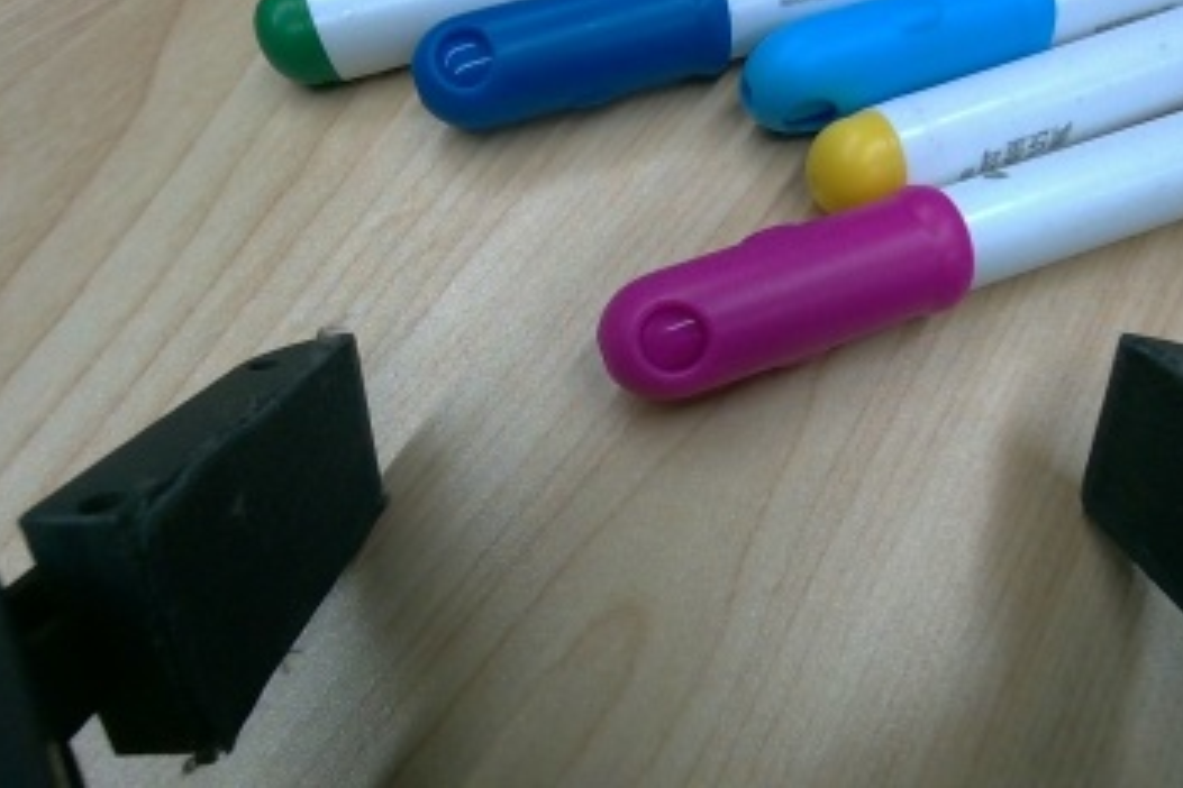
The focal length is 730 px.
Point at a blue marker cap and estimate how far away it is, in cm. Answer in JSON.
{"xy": [544, 55], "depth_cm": 10.5}
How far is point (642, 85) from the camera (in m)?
0.114
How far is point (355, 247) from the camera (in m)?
0.109
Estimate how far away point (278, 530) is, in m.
0.066
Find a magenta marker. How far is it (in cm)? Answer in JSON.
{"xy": [739, 311], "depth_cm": 8.8}
